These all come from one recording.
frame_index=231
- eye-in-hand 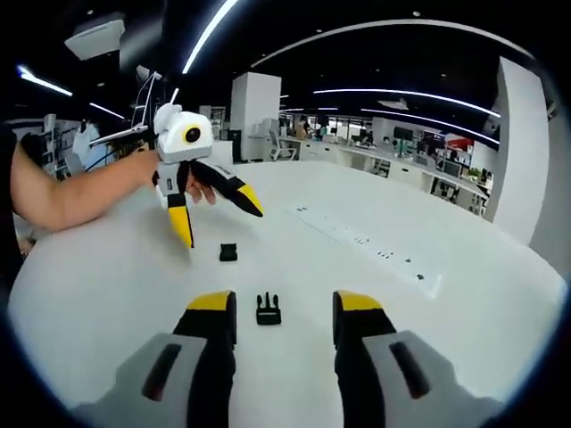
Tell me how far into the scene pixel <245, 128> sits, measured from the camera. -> Roughly 428.8 centimetres.
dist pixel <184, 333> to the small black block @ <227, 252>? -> Roughly 14.3 centimetres.
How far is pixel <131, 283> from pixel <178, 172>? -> Roughly 15.9 centimetres.
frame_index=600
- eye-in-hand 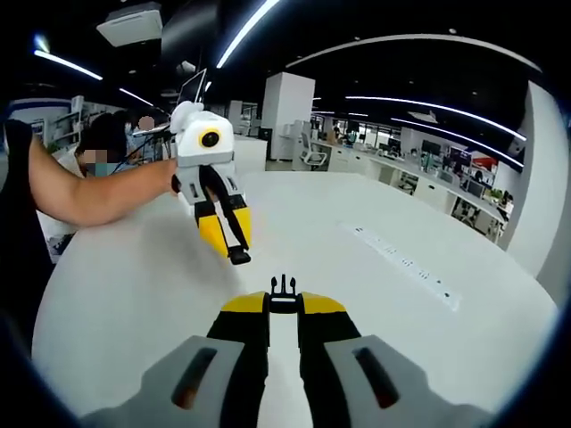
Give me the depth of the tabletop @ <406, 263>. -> Roughly 27.6 centimetres.
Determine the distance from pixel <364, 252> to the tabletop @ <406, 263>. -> Roughly 8.5 centimetres.
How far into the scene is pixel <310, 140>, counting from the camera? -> Roughly 343.4 centimetres.
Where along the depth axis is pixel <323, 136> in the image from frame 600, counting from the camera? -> Roughly 453.2 centimetres.
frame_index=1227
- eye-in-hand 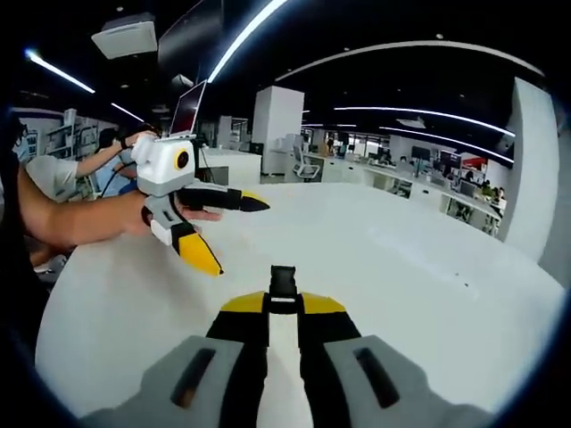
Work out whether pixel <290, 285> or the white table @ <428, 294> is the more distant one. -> The white table @ <428, 294>.
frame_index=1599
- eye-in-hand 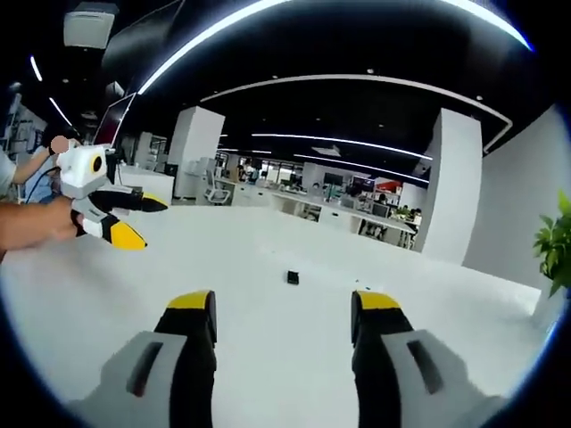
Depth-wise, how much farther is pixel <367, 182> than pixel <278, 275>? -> Roughly 394.1 centimetres.
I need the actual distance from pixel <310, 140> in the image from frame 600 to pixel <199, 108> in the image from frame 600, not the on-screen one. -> Roughly 352.2 centimetres.
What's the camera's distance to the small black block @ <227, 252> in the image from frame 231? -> Roughly 20.4 centimetres.
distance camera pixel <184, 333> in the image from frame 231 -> Roughly 6.2 centimetres.
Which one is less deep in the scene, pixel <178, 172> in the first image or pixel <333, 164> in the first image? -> Pixel <178, 172> in the first image.
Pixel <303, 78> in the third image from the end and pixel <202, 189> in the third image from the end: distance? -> Roughly 526.1 centimetres.
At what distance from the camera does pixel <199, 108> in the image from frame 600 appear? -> Roughly 20.6 centimetres.
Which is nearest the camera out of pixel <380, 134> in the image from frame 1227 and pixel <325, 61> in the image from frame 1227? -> Pixel <325, 61> in the image from frame 1227.
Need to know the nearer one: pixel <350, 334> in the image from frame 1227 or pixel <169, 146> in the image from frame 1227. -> Pixel <350, 334> in the image from frame 1227.
